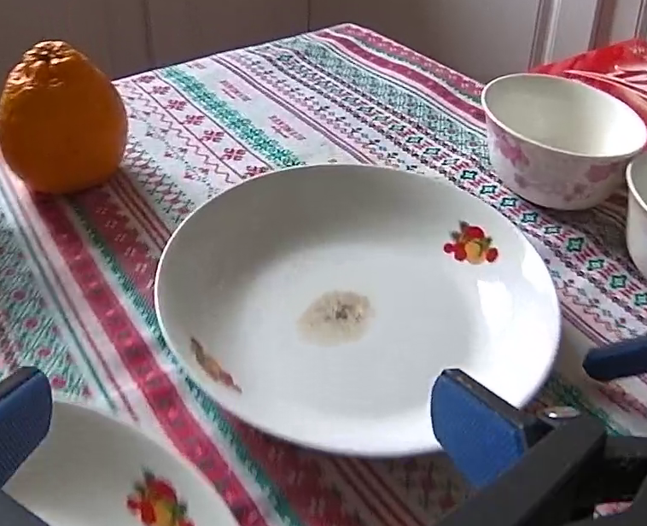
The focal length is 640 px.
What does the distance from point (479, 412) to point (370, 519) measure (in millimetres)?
130

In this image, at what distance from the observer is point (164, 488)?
0.660 ft

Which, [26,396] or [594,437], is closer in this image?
[594,437]

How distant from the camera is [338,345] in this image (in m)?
0.296

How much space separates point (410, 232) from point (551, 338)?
0.108 meters

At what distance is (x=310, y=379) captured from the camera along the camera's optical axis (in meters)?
0.280

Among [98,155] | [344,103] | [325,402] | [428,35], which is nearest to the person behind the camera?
[325,402]

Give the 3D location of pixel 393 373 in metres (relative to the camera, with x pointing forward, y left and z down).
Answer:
(0.284, -0.032, 0.050)

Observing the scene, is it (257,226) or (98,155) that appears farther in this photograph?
(98,155)

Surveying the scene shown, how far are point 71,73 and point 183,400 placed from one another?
0.641 ft

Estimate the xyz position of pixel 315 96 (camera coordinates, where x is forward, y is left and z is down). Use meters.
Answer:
(0.484, 0.005, -0.129)

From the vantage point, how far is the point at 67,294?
0.309 meters

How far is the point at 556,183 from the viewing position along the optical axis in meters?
0.354

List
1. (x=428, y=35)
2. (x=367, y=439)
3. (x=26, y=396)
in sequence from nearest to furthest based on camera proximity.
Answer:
(x=26, y=396) < (x=367, y=439) < (x=428, y=35)

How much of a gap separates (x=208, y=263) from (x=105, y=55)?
882mm

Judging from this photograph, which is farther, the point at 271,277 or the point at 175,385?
the point at 271,277

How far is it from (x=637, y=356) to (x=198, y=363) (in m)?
0.189

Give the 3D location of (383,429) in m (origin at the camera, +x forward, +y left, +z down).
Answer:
(0.258, -0.026, 0.069)

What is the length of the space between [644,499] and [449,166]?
0.362 m

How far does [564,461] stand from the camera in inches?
3.31

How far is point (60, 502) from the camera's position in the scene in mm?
211

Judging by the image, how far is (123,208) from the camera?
0.365m

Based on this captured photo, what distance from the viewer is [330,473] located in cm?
24.5
